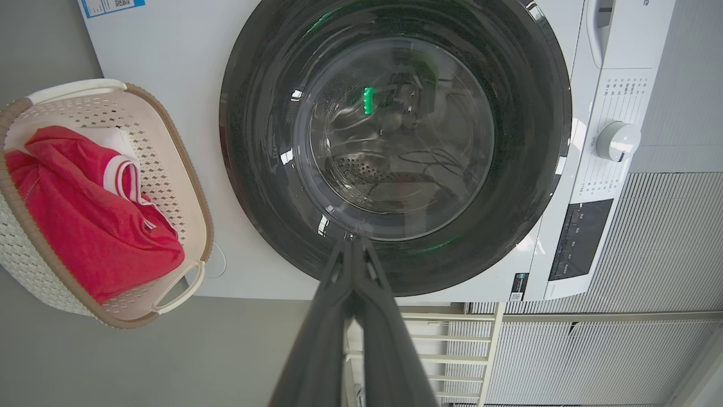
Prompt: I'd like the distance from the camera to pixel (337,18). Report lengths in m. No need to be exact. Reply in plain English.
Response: 0.32 m, roughly.

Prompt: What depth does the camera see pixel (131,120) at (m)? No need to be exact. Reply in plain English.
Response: Maybe 0.38 m.

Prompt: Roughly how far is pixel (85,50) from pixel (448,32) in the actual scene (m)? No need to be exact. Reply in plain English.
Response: My estimate is 0.51 m.

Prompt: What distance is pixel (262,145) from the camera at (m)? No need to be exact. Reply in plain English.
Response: Its depth is about 0.38 m.

